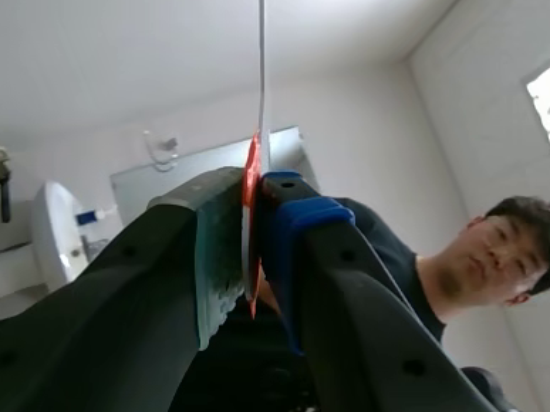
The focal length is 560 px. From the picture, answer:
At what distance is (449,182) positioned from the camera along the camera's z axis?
8.750 ft

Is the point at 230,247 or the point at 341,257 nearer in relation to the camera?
the point at 341,257

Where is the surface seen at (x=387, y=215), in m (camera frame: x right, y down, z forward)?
(0.529, 0.042, 2.606)

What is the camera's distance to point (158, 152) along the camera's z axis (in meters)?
2.50

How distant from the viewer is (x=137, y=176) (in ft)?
8.42

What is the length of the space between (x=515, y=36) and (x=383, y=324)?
7.036 feet

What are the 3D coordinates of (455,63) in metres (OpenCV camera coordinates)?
(0.780, -0.618, 2.334)

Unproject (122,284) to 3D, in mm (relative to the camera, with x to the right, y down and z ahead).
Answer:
(-21, 11, 79)

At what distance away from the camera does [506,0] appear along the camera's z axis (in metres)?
1.92

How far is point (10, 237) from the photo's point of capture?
237.0 centimetres

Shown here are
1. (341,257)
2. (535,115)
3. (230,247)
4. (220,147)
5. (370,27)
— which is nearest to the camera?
(341,257)

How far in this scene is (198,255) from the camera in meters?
0.10

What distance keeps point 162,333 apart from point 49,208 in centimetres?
214.5

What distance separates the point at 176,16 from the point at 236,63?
0.49m

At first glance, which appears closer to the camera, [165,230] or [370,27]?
[165,230]

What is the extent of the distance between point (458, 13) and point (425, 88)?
19.13 inches

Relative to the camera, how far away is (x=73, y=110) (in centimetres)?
216.6

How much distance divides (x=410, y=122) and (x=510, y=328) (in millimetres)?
1086

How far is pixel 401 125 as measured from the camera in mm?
2668

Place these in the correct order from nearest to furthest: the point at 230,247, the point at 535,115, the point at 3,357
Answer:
the point at 3,357
the point at 230,247
the point at 535,115

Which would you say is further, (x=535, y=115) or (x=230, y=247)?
(x=535, y=115)

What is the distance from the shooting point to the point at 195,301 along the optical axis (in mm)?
101

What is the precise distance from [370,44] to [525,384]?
1.72 meters
